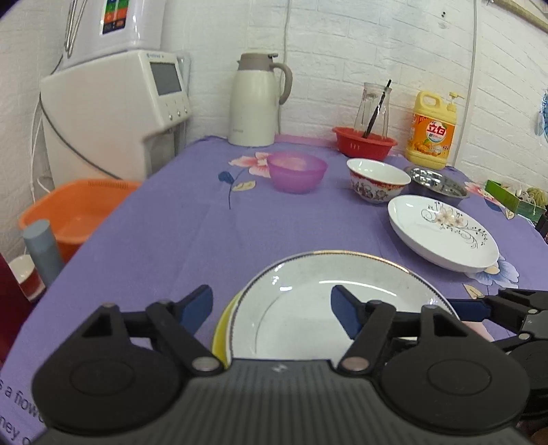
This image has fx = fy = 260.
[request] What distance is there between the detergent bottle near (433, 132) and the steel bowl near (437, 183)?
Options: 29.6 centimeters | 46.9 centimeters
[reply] 29.6 centimeters
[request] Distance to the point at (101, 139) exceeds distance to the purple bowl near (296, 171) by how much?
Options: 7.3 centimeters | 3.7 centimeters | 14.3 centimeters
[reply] 14.3 centimeters
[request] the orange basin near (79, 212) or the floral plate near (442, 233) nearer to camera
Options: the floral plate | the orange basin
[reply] the floral plate
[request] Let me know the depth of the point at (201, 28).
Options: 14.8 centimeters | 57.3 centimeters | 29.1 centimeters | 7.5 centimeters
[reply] 57.3 centimeters
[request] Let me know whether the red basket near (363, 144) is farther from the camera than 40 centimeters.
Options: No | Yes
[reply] Yes
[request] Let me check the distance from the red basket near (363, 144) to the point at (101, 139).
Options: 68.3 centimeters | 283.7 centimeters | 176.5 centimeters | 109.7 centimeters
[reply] 68.3 centimeters
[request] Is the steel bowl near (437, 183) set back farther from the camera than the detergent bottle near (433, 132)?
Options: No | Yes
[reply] No
